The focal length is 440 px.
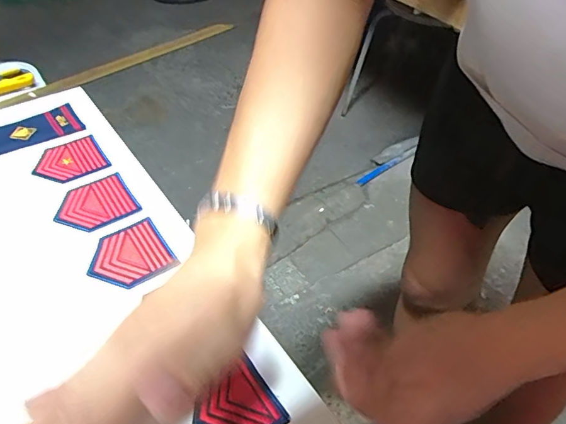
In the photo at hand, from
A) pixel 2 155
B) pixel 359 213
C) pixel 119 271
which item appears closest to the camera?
pixel 119 271

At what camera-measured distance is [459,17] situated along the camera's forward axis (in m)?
1.08

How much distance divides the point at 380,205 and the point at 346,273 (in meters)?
0.30

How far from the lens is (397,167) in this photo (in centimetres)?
158.3

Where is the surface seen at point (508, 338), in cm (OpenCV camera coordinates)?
(13.1, 7.4, 26.5)

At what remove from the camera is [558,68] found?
267 millimetres

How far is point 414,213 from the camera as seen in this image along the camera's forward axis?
62.7cm

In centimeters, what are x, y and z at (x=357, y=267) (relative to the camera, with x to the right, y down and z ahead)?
(22.2, 16.6, 133.4)

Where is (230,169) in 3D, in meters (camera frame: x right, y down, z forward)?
(-0.037, -0.030, 0.302)

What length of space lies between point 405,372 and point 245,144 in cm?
17.8

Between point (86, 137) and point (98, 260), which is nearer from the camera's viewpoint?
point (98, 260)

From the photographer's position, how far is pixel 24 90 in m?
0.54

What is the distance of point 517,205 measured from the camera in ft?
1.83

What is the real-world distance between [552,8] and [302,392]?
0.878 ft

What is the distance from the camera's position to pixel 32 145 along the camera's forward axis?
0.46m

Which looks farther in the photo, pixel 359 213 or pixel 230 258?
pixel 359 213

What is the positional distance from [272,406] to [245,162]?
0.535 ft

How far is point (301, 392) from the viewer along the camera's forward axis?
297mm

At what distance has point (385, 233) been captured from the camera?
1.41 m

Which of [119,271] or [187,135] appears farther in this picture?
[187,135]

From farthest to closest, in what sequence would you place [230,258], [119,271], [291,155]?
[119,271]
[291,155]
[230,258]

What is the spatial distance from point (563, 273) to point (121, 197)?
0.48 metres

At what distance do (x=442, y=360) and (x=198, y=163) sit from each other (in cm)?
135.1
